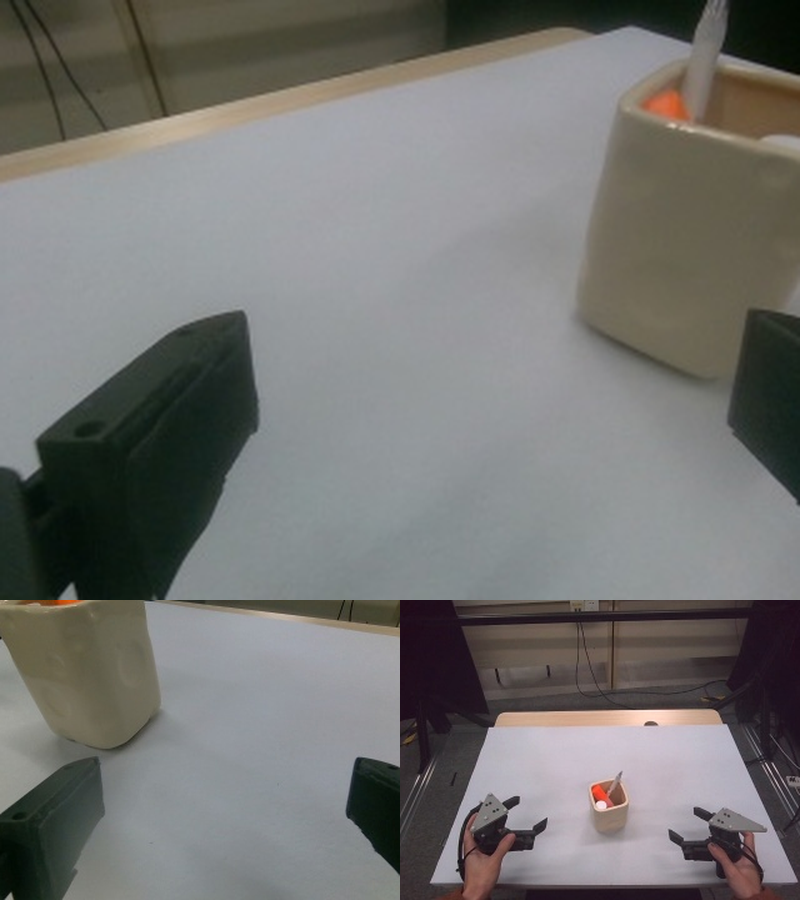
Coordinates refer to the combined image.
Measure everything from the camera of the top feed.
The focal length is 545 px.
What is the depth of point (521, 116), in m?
0.45
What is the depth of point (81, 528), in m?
0.06
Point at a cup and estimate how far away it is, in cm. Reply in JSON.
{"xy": [721, 211], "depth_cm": 18.5}
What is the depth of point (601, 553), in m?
0.18
